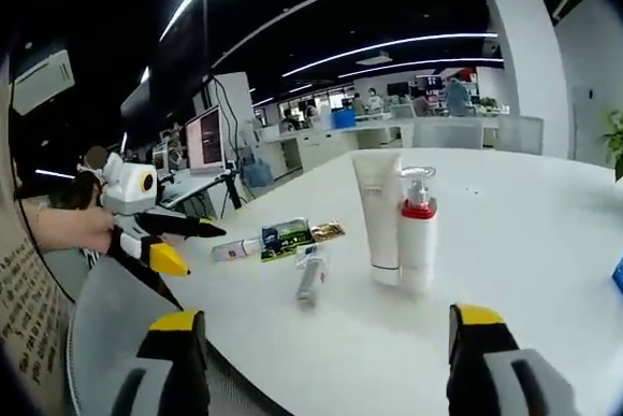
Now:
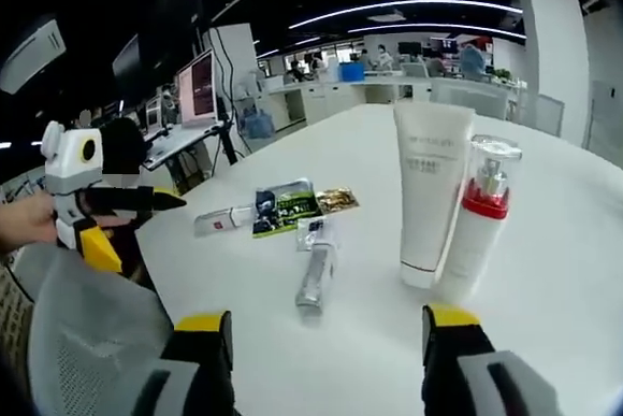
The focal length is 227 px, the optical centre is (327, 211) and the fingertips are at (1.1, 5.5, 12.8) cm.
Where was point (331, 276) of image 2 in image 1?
[322, 281]
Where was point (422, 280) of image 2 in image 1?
[391, 276]
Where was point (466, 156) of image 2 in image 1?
[399, 181]
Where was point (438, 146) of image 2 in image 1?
[382, 178]
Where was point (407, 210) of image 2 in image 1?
[369, 224]
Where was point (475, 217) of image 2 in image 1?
[412, 221]
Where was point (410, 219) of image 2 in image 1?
[372, 232]
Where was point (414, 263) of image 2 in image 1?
[382, 265]
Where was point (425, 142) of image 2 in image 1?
[374, 176]
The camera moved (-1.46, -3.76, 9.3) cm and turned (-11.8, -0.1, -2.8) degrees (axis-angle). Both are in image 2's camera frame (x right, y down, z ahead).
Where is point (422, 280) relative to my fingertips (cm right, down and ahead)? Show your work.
Match in image 1: (391, 276)
Lens distortion: small
Corrected for the turn = (391, 276) rotated by (11.8, 0.1, 2.8) degrees = (387, 231)
Shift in y = 231 - 280 = -49 px
Pixels from centre = 231 - 211 = 20 px
Depth = (focal length · move down - pixels from centre · move ahead) / shift = (227 · (-3.76) - 20 · 9.3) / (-49) = (-853.52 - 186) / (-49) = -1039.52 / (-49) = 21.2 cm
Right of the camera ≈ 9.9 cm
Down from the camera ≈ 7.1 cm
From the fingertips = (right, down, depth) - fingertips = (9.9, 7.1, 21.2) - (1.1, 5.5, 12.8) = (8.8, 1.6, 8.4) cm
Is that point where the fingertips would close? no
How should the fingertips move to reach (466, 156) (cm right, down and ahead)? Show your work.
Match in image 1: (399, 181)
Lens distortion: too large to triangulate
Depth ≈ 13.4 cm
Right of the camera ≈ 9.8 cm
Down from the camera ≈ -3.9 cm
From the fingertips = (right, down, depth) - fingertips = (9.8, -3.9, 13.4) - (1.1, 5.5, 12.8) = (8.7, -9.4, 0.6) cm
Is that point where the fingertips would close? no
